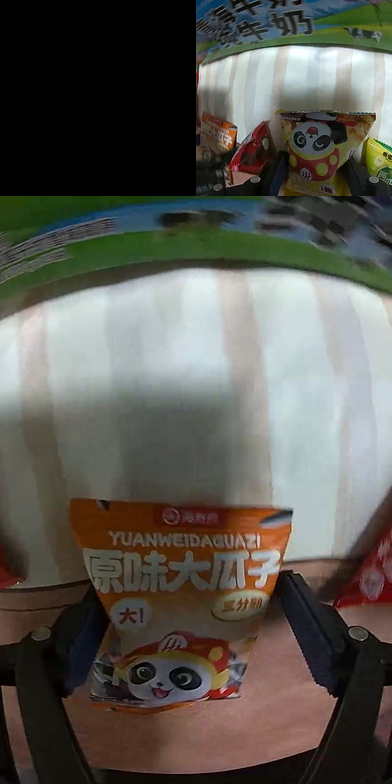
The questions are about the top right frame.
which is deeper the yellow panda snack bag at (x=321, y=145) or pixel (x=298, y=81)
Pixel (x=298, y=81) is the more distant one.
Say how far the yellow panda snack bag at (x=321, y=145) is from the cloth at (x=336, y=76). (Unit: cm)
It's about 8.3 centimeters.
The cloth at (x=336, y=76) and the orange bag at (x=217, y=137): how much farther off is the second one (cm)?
Approximately 4.0 centimeters.
